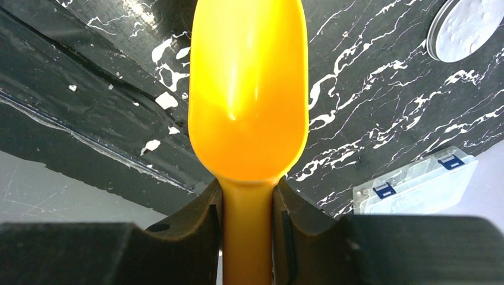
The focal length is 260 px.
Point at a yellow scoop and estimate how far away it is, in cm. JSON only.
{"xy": [248, 89], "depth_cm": 13.8}
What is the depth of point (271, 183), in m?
0.115
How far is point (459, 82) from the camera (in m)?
0.347
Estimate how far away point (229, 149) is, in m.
0.127
